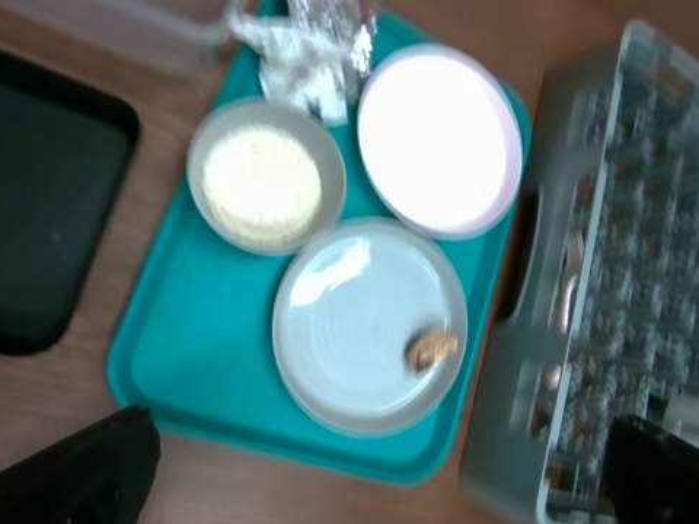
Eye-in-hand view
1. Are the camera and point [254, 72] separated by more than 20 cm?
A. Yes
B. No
A.
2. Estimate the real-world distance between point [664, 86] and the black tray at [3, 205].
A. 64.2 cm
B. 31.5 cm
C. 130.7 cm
A.
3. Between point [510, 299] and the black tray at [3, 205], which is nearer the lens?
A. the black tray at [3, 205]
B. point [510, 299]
A.
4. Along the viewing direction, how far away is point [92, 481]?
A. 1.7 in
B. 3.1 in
B.
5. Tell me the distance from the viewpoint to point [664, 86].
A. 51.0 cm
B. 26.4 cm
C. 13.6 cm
A.
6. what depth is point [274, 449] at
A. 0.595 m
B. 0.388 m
B.
